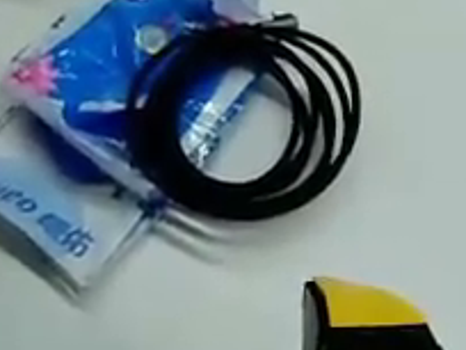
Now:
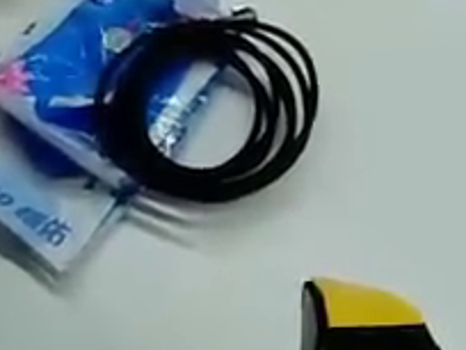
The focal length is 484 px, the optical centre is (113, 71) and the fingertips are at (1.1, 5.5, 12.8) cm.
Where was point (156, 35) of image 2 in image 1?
[193, 37]
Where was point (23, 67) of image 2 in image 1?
[51, 63]
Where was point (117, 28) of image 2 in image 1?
[152, 27]
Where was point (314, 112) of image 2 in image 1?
[355, 129]
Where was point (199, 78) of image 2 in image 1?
[236, 86]
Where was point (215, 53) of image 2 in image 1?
[253, 60]
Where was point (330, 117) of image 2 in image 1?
[370, 136]
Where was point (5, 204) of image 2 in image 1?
[27, 210]
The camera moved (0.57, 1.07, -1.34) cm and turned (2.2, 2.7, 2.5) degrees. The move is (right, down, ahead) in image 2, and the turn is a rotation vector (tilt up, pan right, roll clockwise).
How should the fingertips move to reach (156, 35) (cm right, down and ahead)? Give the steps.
Match in image 1: (193, 37)
Lens distortion: small
Corrected for the turn = (193, 37) rotated by (-2.2, -2.7, -2.5) degrees = (168, 53)
Shift in y = 53 - 35 = 18 px
Pixels from centre = 53 - 71 = -18 px
Depth = (focal length * move down - pixels from centre * move ahead) / shift = (484 * 1.07 - (-18) * (-1.34)) / 18 = (517.88 - 24.12) / 18 = 493.76 / 18 = 27.4 cm
Right of the camera = (x - centre x) * depth / focal length = (156 - 113) * 27.4 / 484 = 2.4 cm
Down from the camera = (y - centre y) * depth / focal length = (35 - 71) * 27.4 / 484 = -2.0 cm
From the fingertips = (right, down, depth) - fingertips = (2.4, -2.0, 27.4) - (1.1, 5.5, 12.8) = (1.3, -7.5, 14.6) cm
Between the fingers? no
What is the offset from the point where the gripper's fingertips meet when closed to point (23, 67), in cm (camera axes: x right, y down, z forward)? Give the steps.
Match in image 1: (51, 63)
Lens distortion: small
Corrected for the turn = (51, 63) rotated by (-2.2, -2.7, -2.5) degrees = (28, 85)
Shift in y = 85 - 67 = 18 px
Pixels from centre = 85 - 71 = 14 px
Depth = (focal length * move down - pixels from centre * move ahead) / shift = (484 * 1.07 - 14 * (-1.34)) / 18 = (517.88 - (-18.76)) / 18 = 536.64 / 18 = 29.8 cm
Right of the camera = (x - centre x) * depth / focal length = (23 - 113) * 29.8 / 484 = -5.5 cm
Down from the camera = (y - centre y) * depth / focal length = (67 - 71) * 29.8 / 484 = -0.2 cm
From the fingertips = (right, down, depth) - fingertips = (-5.5, -0.2, 29.8) - (1.1, 5.5, 12.8) = (-6.6, -5.7, 17.0) cm
Between the fingers? no
